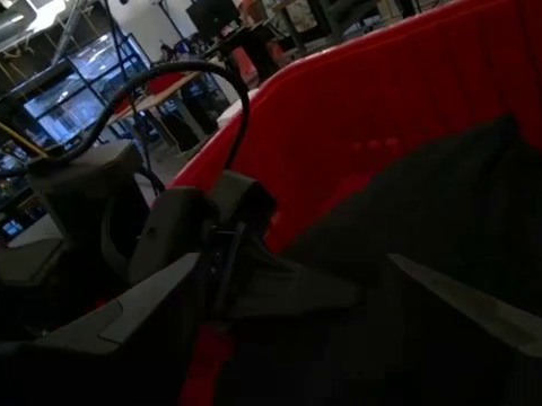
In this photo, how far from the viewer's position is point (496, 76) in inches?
13.99

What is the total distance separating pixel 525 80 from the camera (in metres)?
0.34

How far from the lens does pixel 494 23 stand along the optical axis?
1.090 ft

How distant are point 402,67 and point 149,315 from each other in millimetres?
423

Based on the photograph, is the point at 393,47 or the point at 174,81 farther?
the point at 174,81

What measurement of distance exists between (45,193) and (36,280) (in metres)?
0.07

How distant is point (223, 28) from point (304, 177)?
399.4 centimetres

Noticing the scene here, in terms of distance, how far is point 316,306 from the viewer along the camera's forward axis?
200mm

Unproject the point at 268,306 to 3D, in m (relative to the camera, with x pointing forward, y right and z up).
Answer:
(0.203, -0.002, -0.057)

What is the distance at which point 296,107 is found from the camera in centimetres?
53.9

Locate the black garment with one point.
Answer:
(439, 214)

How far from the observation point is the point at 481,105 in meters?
0.38

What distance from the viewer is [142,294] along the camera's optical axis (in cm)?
7.7

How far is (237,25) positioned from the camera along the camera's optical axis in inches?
159.33

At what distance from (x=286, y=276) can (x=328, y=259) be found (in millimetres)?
32

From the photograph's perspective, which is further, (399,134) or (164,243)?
(399,134)

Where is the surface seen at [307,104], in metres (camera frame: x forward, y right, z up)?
(0.534, 0.052, 0.141)

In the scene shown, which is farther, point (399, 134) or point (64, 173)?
point (399, 134)
